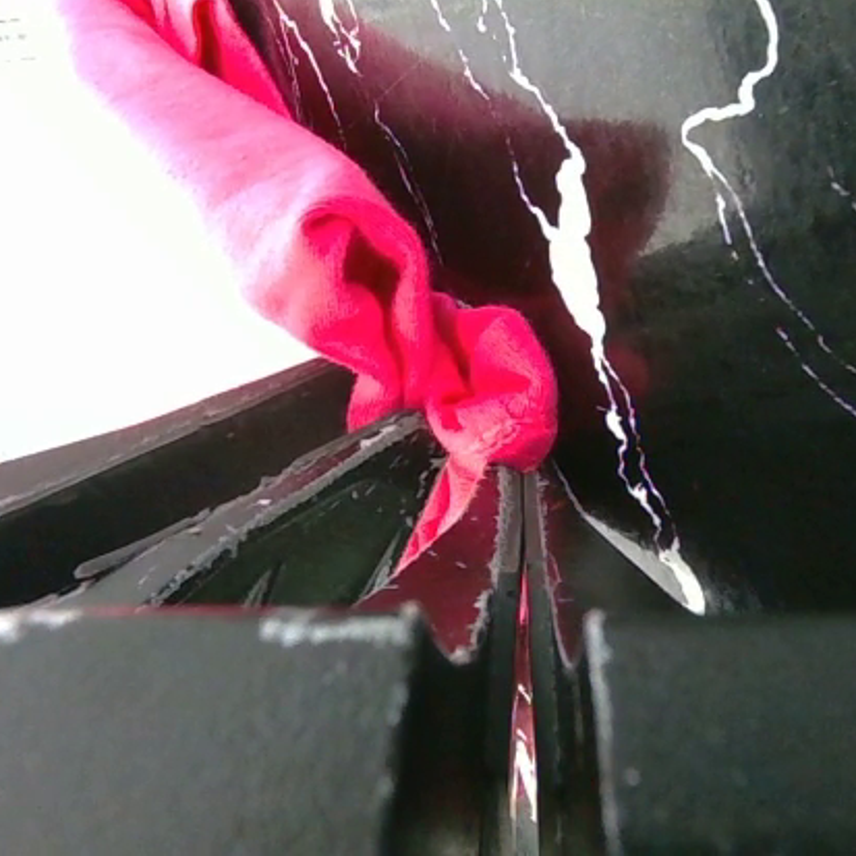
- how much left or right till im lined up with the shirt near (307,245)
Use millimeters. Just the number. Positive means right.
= -35
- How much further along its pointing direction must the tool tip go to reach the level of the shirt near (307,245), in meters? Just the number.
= 0.019
